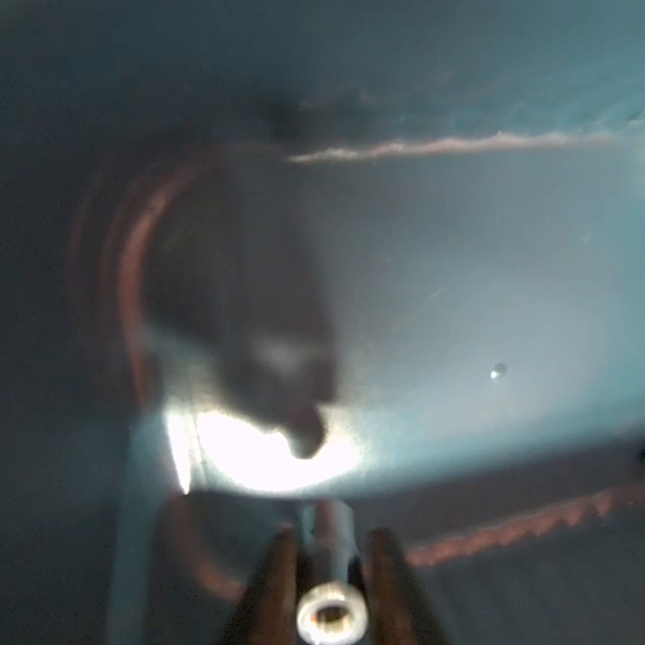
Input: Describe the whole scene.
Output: The view is a blurry, dim close-up of a smooth, shiny grey-blue surface with rounded corners and reddish-orange lines around it. A very bright reflection and a dark shadow-like shape appear on the left part of the surface. The gripper comes in from the bottom of the photo.
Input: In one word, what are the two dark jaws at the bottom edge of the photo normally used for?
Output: Gripping
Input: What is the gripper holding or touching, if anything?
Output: A silver, hollow metal cylinder
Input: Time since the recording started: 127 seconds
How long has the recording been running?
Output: 127 seconds
